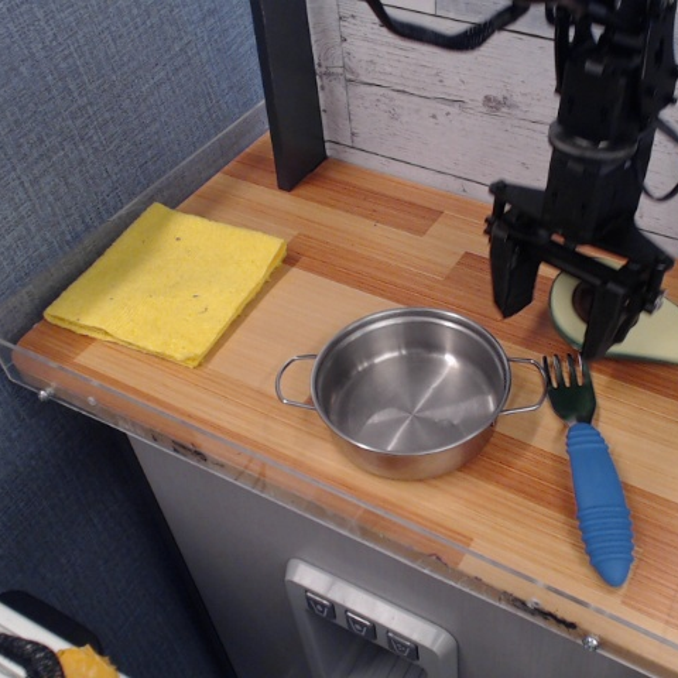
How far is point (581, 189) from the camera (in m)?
0.39
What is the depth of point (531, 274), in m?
0.46
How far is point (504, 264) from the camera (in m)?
0.44
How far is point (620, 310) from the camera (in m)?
0.41
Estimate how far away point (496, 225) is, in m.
0.43
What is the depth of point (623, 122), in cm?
37.2
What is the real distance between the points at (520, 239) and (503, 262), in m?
0.01
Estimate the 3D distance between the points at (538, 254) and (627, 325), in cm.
5.8
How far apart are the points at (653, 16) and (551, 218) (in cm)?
10.7
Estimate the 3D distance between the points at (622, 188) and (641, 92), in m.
0.06
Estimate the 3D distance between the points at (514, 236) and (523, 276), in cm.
2.9
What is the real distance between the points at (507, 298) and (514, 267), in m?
0.02
